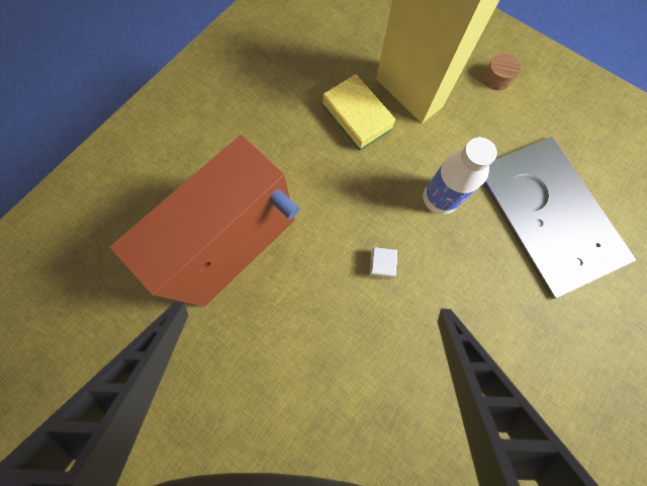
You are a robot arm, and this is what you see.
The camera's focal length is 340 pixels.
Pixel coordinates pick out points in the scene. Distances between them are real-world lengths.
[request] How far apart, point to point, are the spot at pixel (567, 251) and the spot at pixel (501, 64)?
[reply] Approx. 27 cm
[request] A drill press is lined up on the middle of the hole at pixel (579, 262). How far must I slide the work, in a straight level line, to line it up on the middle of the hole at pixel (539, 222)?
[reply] Approx. 6 cm
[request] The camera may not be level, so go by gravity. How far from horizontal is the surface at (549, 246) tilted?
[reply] Approx. 0°
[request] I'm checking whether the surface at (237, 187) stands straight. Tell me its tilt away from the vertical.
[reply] Approx. 90°
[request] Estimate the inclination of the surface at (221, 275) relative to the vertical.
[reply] Approx. 0°
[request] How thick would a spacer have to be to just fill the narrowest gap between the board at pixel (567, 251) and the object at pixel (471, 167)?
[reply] Approx. 4 cm
